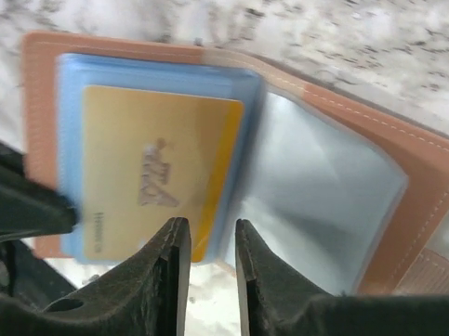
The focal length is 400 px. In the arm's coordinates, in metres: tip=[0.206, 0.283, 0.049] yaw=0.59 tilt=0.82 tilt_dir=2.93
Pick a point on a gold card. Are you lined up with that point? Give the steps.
Gold card: at (149, 175)
Going straight down, the gripper lands at: (253, 203)
Offset right in the picture ≈ -0.031 m
Offset up in the picture ≈ 0.015 m
Picture right, in the arm's axes = (cos(yaw), sin(yaw)) = (cos(0.59), sin(0.59)) = (0.831, 0.556)
Picture up, in the arm's axes = (-sin(yaw), cos(yaw)) = (-0.556, 0.831)
Move = offset right × picture right + offset up × picture up = -0.031 × (0.831, 0.556) + 0.015 × (-0.556, 0.831) = (-0.034, -0.005) m
Goal = tip + move = (0.206, 0.283) + (-0.034, -0.005) = (0.172, 0.278) m
Length of the move = √((-0.034)² + (-0.005)²) = 0.034 m
Lined up (within 0.02 m)? 0.034 ≥ 0.02, so no
